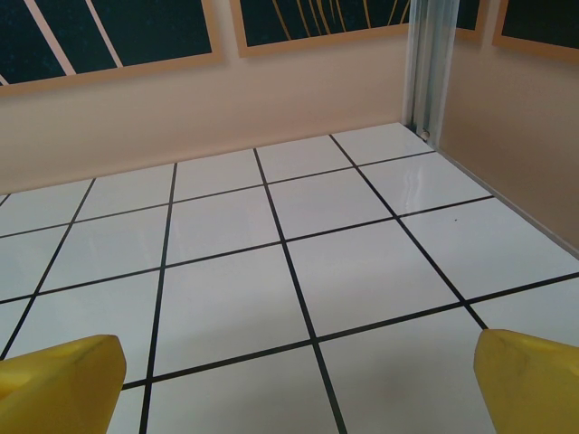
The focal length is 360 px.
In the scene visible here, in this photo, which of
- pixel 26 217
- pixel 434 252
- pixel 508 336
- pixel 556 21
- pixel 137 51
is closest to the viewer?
pixel 508 336

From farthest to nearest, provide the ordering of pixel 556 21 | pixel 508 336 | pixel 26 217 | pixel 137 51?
pixel 137 51 > pixel 26 217 > pixel 556 21 > pixel 508 336

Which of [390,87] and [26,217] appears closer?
[26,217]

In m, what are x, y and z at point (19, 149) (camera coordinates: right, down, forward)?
(-0.336, -0.089, 0.441)

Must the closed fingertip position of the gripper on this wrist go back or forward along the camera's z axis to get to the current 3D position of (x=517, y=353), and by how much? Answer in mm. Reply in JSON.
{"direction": "back", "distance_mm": 17}

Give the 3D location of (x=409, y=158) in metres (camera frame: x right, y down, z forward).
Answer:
(0.132, -0.068, 0.392)

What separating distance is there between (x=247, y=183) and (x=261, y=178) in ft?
0.052

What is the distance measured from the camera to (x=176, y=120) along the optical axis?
461 millimetres

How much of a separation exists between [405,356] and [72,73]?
0.452m

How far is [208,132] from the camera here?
478 mm

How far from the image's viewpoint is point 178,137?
0.473 metres

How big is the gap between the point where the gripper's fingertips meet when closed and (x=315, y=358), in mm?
124

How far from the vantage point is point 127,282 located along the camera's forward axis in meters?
0.277

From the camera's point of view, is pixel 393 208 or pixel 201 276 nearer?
pixel 201 276

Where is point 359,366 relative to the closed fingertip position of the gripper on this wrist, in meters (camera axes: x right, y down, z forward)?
(0.038, 0.048, 0.107)

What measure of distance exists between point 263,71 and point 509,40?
27.0 centimetres

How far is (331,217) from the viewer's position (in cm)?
31.9

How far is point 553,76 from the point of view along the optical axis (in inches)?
12.29

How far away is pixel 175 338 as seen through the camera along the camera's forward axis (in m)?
0.229

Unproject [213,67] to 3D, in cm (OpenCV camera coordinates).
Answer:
(-9.3, -18.8, 43.6)

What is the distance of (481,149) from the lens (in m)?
0.416

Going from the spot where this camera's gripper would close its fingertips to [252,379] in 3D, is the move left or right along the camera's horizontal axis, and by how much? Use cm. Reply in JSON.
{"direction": "left", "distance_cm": 2.3}

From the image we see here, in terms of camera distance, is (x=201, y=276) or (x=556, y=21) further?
(x=556, y=21)

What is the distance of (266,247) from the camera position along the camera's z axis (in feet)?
0.966

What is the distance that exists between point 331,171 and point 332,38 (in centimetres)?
18.5

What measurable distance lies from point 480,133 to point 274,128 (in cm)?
25.7

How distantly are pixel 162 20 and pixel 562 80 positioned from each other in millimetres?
403
